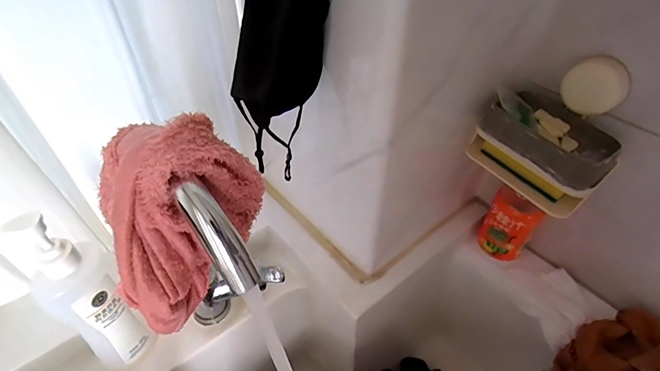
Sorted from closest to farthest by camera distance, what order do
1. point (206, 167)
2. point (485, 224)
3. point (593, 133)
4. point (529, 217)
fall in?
1. point (206, 167)
2. point (593, 133)
3. point (529, 217)
4. point (485, 224)

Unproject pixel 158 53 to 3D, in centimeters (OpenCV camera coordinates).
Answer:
(-20.8, -16.0, 45.4)

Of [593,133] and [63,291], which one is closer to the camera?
[63,291]

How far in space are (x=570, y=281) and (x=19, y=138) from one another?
2.233ft

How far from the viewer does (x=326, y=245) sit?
523 millimetres

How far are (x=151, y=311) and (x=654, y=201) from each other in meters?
0.504

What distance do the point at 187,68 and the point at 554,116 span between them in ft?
1.396

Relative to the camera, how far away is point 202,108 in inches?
19.32

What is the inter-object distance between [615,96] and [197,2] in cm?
43.2

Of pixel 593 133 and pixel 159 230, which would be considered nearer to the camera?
pixel 159 230

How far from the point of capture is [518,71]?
18.70 inches

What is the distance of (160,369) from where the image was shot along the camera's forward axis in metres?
0.440

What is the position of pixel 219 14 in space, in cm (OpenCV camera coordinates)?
(-12.5, -19.4, 42.5)

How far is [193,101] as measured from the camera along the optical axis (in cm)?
48.5

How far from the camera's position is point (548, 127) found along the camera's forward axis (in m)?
0.399

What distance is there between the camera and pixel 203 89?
0.469 metres

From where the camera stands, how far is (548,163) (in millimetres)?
357

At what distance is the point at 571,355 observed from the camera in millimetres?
432

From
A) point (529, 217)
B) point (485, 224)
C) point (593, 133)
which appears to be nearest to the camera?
point (593, 133)

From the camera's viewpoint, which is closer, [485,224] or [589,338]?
[589,338]

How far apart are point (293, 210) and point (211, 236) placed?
0.336 m

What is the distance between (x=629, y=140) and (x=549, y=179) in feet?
0.326

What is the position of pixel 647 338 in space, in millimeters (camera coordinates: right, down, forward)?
(343, 165, 405)
